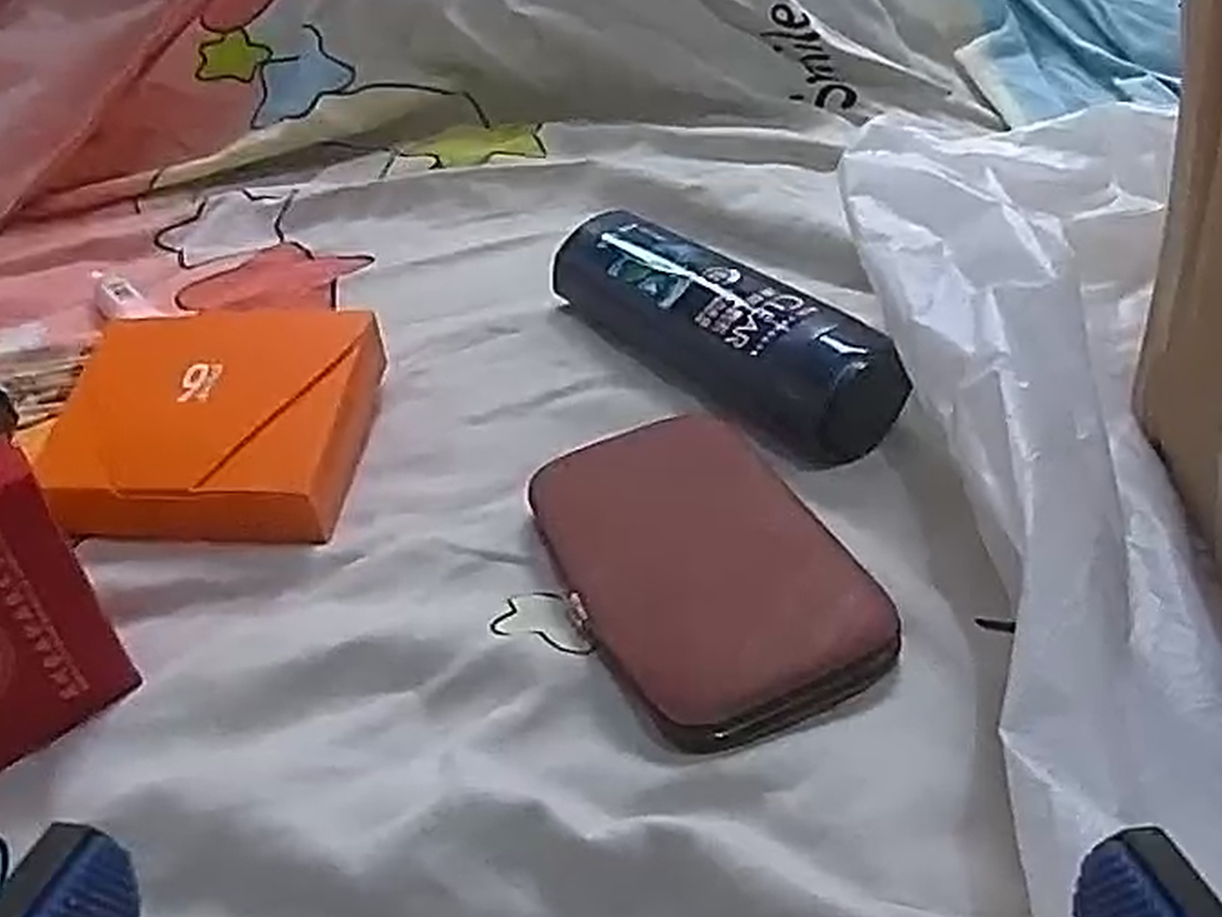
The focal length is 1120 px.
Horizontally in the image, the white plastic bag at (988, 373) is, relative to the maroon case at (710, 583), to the right.
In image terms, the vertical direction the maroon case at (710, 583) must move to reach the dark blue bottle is up.
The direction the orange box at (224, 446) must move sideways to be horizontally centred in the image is right.
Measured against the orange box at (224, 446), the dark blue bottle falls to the right in the image.
